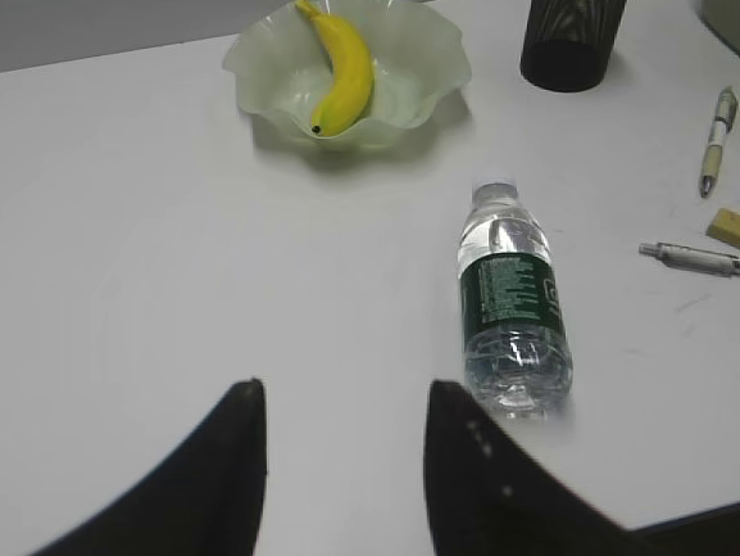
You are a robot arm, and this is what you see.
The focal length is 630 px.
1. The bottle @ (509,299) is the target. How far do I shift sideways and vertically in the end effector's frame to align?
9.9 cm to the right and 7.8 cm down.
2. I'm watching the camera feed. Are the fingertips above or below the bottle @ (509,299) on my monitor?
Below.
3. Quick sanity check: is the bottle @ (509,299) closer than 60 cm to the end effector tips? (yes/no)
Yes.
